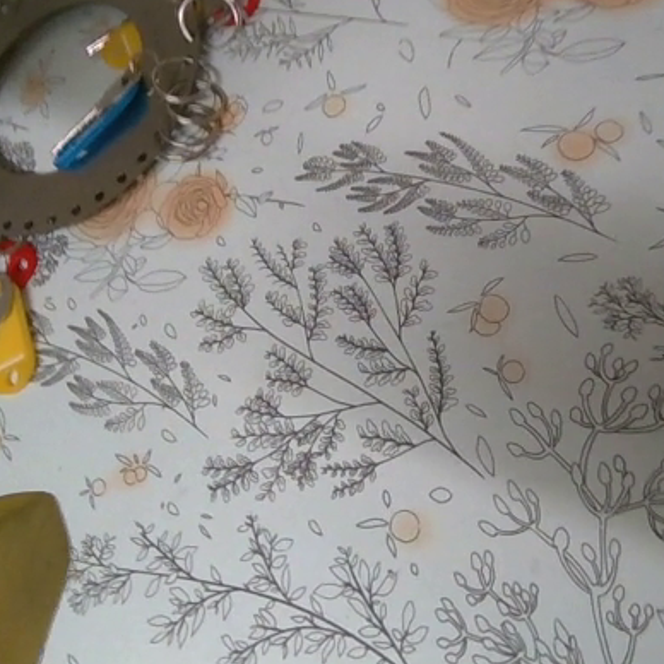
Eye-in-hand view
[request] If I draw an arrow from the blue-tagged key at column 122, row 103 to the gripper, does it point right or left?
[reply] Right
[request] Would the curved perforated metal plate at column 0, row 201 appear on the right or left if this photo were shown mirrored?
[reply] Right
